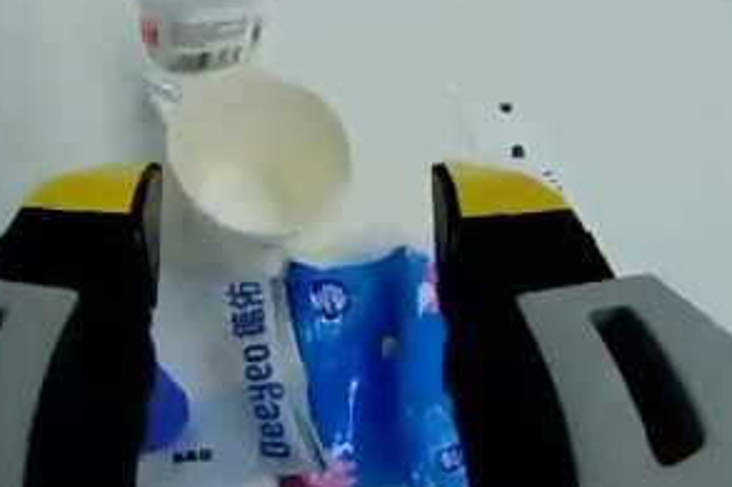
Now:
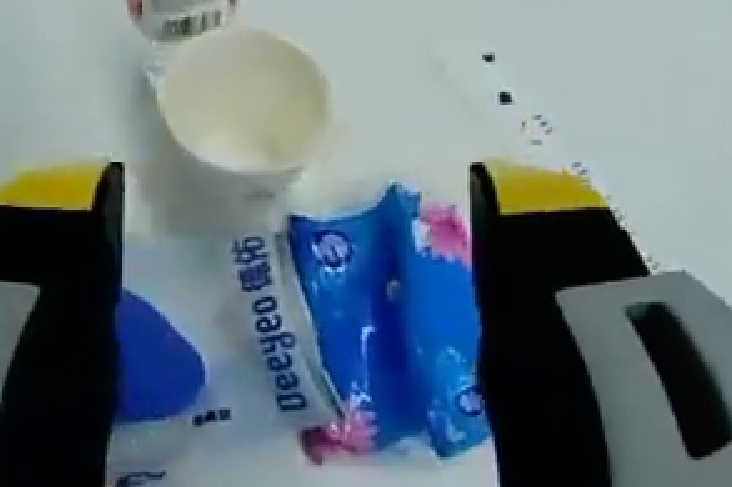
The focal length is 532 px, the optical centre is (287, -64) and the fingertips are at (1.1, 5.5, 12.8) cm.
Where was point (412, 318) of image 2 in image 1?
[405, 376]
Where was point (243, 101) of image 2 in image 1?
[255, 141]
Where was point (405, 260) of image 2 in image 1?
[405, 319]
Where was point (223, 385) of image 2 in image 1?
[206, 426]
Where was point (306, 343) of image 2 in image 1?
[294, 393]
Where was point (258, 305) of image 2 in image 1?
[249, 353]
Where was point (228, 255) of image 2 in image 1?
[222, 298]
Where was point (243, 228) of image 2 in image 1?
[240, 271]
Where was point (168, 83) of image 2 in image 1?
[179, 119]
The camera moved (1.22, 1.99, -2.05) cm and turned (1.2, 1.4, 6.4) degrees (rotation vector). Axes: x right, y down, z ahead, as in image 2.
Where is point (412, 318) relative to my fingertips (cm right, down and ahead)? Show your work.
Same point in image 1: (405, 376)
Lens distortion: too large to triangulate
Depth by eye: about 17.5 cm
Right of the camera: about 5.2 cm
Down from the camera: about 16.0 cm
Offset = (right, down, depth) - fingertips = (5.2, 16.0, 17.5) - (1.1, 5.5, 12.8) = (4.1, 10.5, 4.7) cm
Would closing now pinch that exact spot? no
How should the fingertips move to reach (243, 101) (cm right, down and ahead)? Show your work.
Same point in image 1: (255, 141)
Lens distortion: too large to triangulate
Depth by eye: about 21.8 cm
Right of the camera: about -1.9 cm
Down from the camera: about 7.0 cm
Offset = (right, down, depth) - fingertips = (-1.9, 7.0, 21.8) - (1.1, 5.5, 12.8) = (-3.0, 1.5, 9.0) cm
Would closing now pinch that exact spot? no
